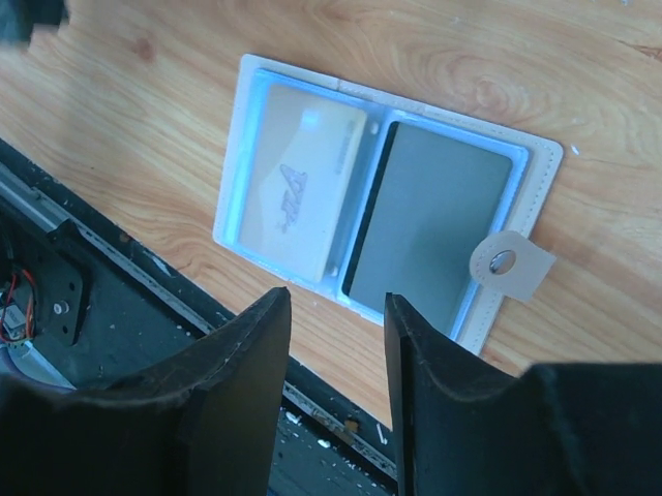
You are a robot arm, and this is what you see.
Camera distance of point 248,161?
The z-distance from the camera to point 248,161 is 231 millimeters.
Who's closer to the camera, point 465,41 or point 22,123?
Between point 465,41 and point 22,123, the one more in the foreground is point 465,41.
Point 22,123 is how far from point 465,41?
The estimated distance from point 22,123 to point 465,41 is 328 millimeters.
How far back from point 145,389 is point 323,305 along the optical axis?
Seen from the camera, point 323,305 lies further off than point 145,389 by about 168 millimeters.
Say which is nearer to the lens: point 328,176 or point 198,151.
Looking at point 328,176 and point 198,151, what sits nearer the lens is point 328,176.
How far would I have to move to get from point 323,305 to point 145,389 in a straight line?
The distance separating point 323,305 and point 145,389 is roughly 170 millimeters.
